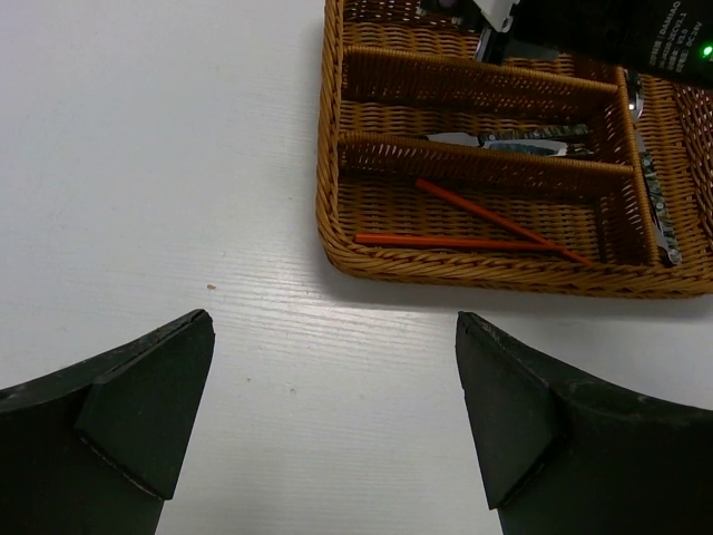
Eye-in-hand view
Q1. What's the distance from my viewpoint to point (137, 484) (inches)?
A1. 3.9 in

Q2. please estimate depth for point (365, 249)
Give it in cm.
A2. 31.0 cm

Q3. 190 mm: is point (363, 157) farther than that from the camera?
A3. yes

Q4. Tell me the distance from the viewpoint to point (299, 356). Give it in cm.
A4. 34.2 cm

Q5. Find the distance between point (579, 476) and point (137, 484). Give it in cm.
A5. 9.1 cm

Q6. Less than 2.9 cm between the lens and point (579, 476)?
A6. no

